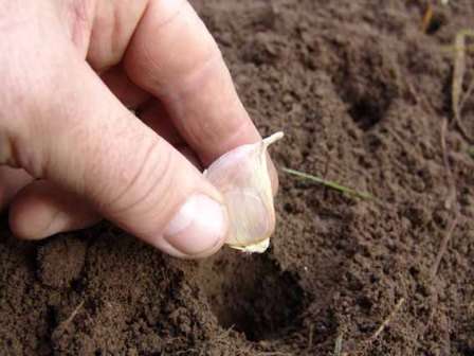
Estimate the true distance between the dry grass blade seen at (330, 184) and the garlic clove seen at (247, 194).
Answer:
1.9 inches.
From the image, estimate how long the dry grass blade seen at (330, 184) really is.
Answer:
1.2 inches.
